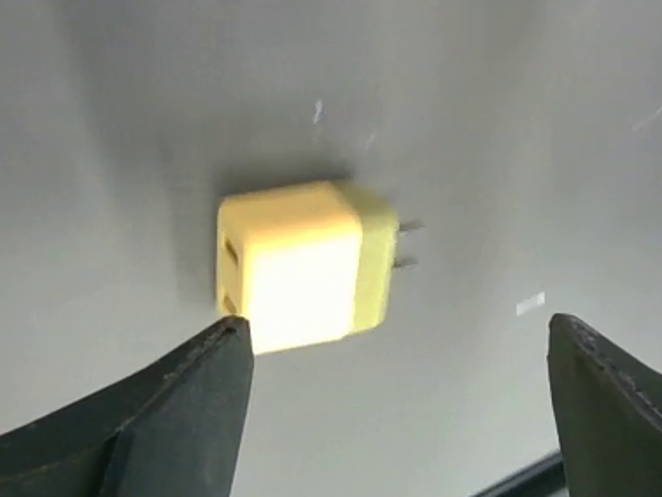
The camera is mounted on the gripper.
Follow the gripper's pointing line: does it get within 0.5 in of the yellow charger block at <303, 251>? No
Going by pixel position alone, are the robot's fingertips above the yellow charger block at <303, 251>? No.
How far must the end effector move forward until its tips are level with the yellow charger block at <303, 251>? Close to 3.4 cm.
